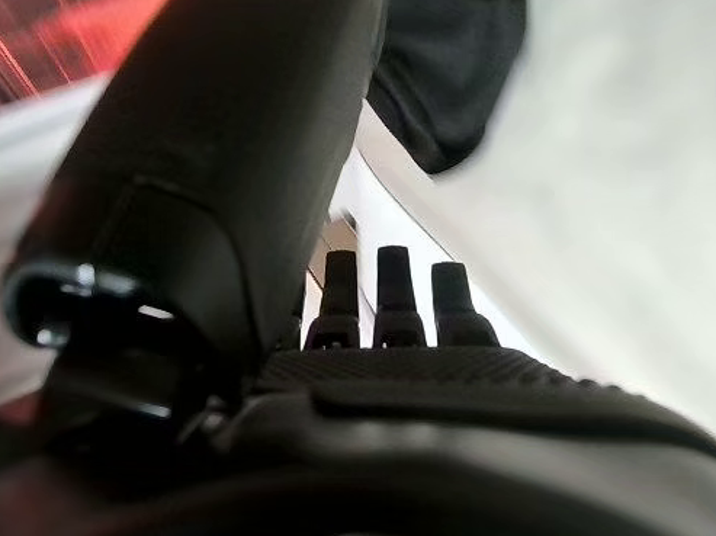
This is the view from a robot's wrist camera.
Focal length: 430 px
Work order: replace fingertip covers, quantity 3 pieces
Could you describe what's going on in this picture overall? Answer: This is a close-up view from a robot's hand, with dark mechanical parts filling much of the frame and several fingers pointing away from the camera. Pale, blurry surfaces lie beyond it, along with a soft-looking dark shape near the top. A bright red area shows in one corner.
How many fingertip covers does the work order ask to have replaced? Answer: The work order asks for 3 pieces.
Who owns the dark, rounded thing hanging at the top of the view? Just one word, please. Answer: Unknown
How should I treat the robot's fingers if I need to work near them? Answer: Keep your own fingers clear of the joints and make sure the hand is powered off before touching it.
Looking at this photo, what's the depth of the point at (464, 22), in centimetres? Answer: It's about 34.7 cm away.
